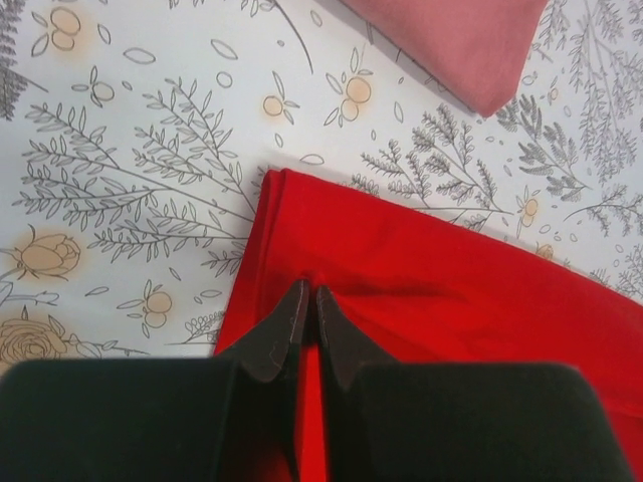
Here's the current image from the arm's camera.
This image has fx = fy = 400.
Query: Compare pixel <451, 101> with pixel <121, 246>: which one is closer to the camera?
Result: pixel <121, 246>
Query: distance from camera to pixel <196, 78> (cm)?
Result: 15
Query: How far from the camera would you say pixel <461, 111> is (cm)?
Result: 21
